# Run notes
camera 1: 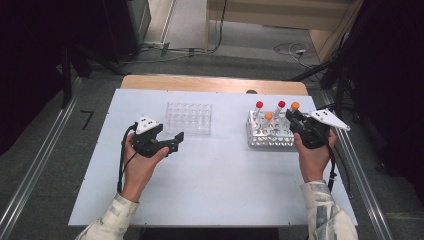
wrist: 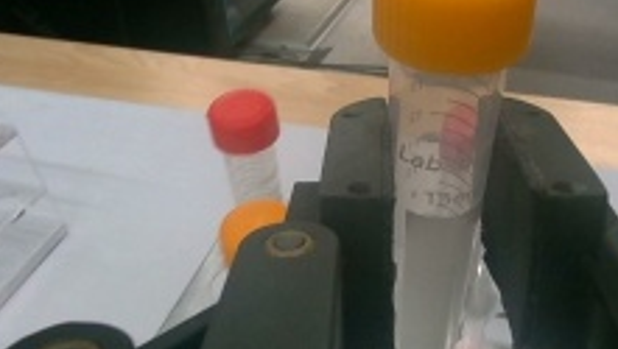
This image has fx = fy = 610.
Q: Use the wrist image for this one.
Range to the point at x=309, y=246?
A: ~7.2 cm.
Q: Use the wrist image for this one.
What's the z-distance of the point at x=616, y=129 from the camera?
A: ~40.3 cm.
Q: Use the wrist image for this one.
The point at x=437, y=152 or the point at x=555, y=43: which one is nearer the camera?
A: The point at x=437, y=152.
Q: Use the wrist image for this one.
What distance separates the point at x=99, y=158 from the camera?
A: ~40.7 cm.
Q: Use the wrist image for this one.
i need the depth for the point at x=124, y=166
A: ~39.7 cm.
